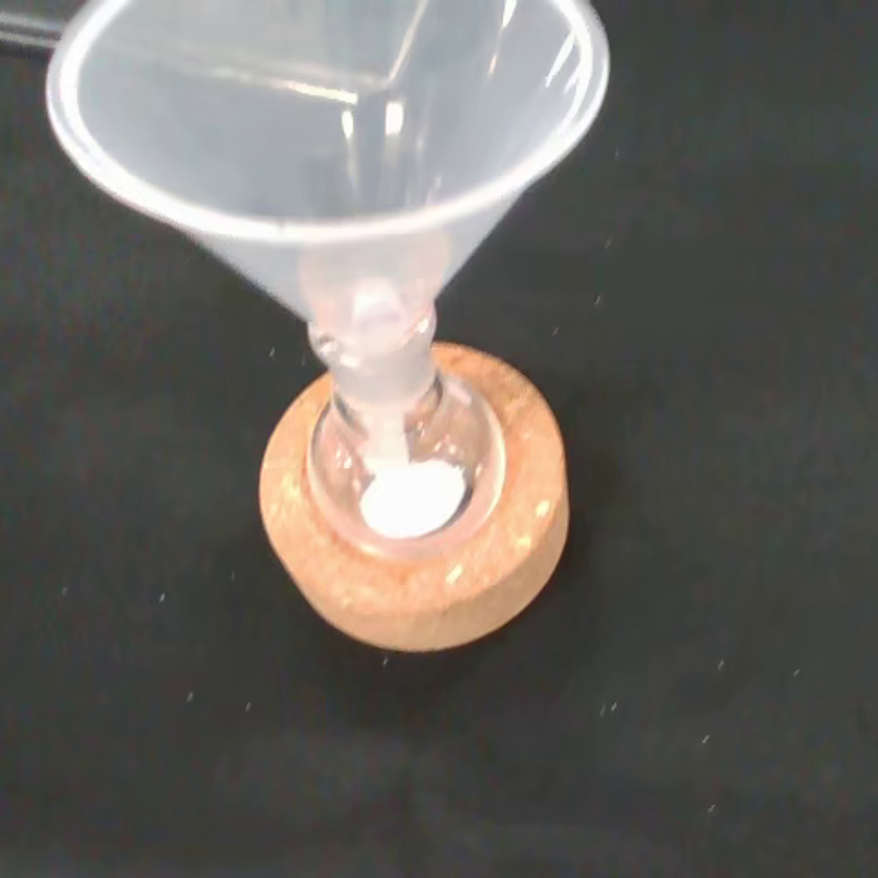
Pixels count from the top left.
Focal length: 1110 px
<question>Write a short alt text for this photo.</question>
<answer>A clear funnel stands in a small flask containing white material, seen from above on a black surface.</answer>
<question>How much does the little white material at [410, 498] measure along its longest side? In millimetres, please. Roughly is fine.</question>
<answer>26 mm</answer>
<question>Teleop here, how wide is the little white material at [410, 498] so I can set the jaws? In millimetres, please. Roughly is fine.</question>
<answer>17 mm</answer>
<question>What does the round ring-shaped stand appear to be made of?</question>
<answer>Cork</answer>
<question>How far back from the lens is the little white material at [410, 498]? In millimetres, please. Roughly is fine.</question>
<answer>272 mm</answer>
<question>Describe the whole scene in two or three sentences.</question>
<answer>A translucent funnel sits in the neck of a small clear round flask that holds some white material. The flask rests in a round tan ring on a black surface dotted with tiny pale specks. Part of a dark, shiny rod-like object shows at the top left edge.</answer>
